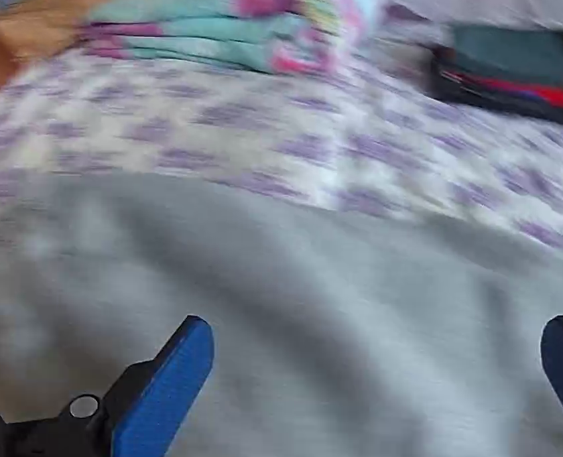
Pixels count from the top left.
Is the spot at [452, 147] more distant from the camera than 30cm? (Y/N)
=> Y
Distance, the spot at [317, 269] to the spot at [481, 5]?
=> approximately 84.2cm
Which object lies further away from the lens, the spot at [145, 451] or the spot at [209, 163]?
=> the spot at [209, 163]
Report the point-to-point distance between the spot at [549, 68] and the spot at [452, 147].
=> approximately 25.6cm
Compare the spot at [350, 263] with the spot at [481, 5]: which one is closer to the camera?
=> the spot at [350, 263]
